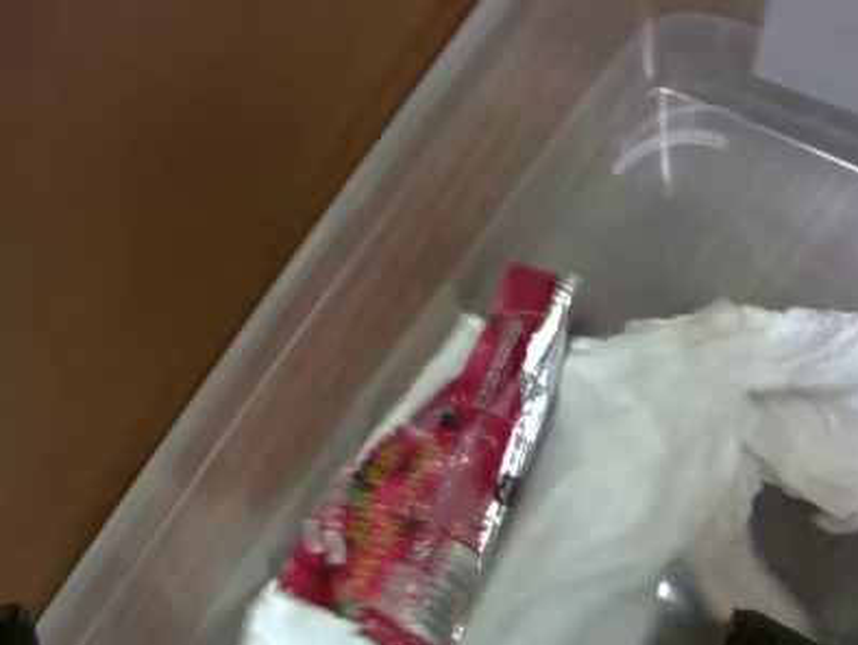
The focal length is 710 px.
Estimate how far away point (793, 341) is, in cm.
20.9
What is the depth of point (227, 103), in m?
0.238
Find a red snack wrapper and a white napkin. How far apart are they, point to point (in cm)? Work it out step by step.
Red snack wrapper: pixel (397, 541), depth ≈ 23.5 cm
White napkin: pixel (737, 395), depth ≈ 21.0 cm
Offset in the image plane ≈ 11.2 cm
Depth offset = 23.5 − 21.0 = 2.5 cm
Distance = √(offset in the image plane² + depth offset²) = √(11.2² + 2.5²) = 11.5 cm
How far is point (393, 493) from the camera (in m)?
0.238
